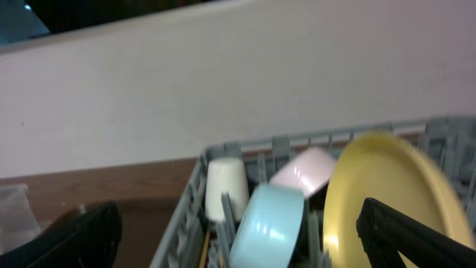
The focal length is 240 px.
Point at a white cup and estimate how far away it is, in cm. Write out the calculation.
Pixel: (227, 173)
Opposite edges: (206, 189), (248, 189)
Size in pixels = 248 - 206 = 42 px
Physical size ≈ 6.4 cm
Depth = focal length · physical size / size in pixels = 240 · 6.4 / 42 = 36.6 cm
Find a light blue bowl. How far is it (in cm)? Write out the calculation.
Pixel: (263, 246)
Opposite edges: (241, 221), (297, 238)
Size in pixels = √((297 - 241)² + (238 - 221)²) = 59 px
Physical size ≈ 5.6 cm
Depth = focal length · physical size / size in pixels = 240 · 5.6 / 59 = 22.8 cm
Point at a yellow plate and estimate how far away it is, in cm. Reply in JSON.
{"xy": [384, 171], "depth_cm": 22.3}
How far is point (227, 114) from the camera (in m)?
0.623
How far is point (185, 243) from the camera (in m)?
0.296
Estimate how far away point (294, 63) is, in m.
0.567
